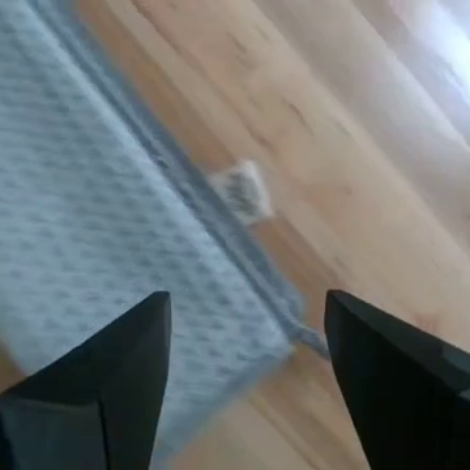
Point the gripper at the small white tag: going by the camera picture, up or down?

up

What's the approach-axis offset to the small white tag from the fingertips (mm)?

82mm

